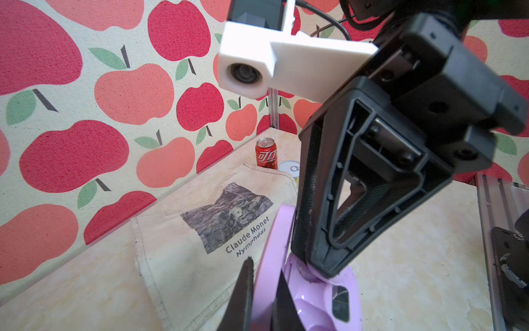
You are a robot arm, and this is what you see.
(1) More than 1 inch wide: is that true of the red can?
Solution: yes
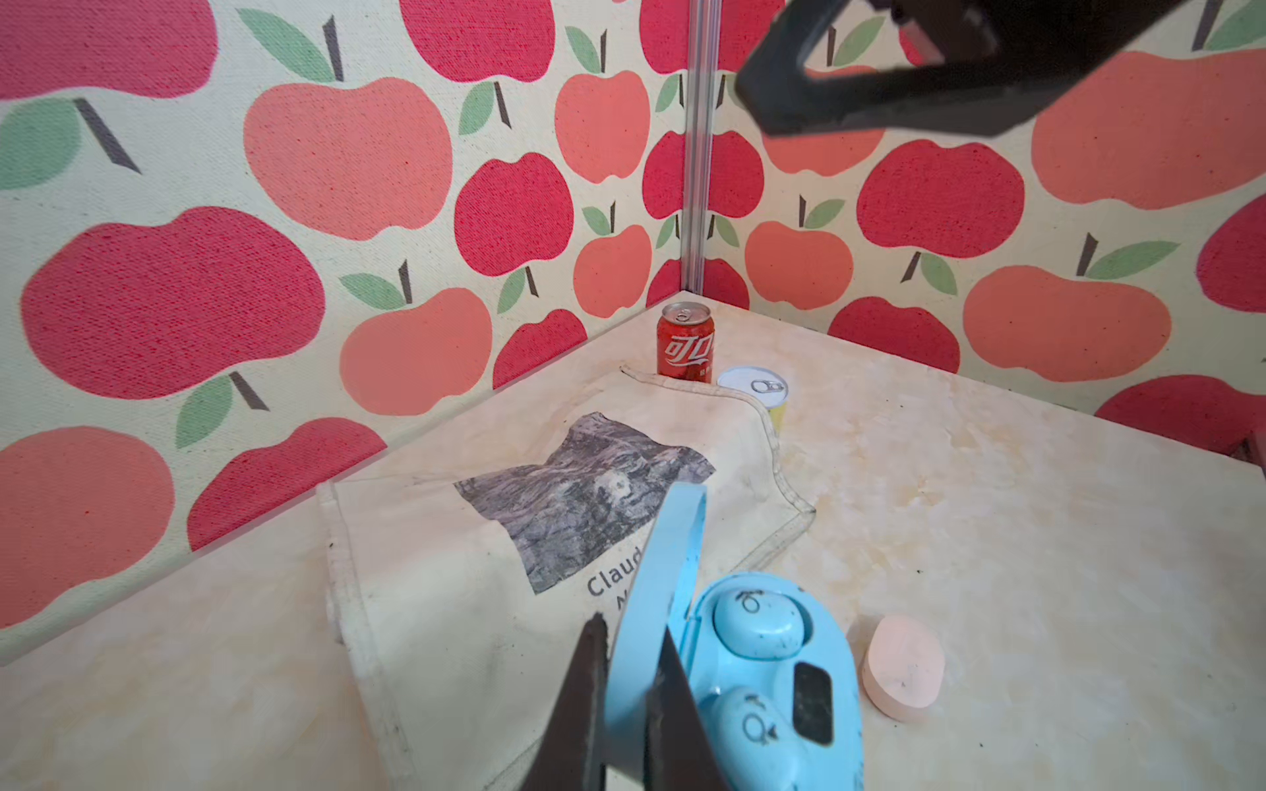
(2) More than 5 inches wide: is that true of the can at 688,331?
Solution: no
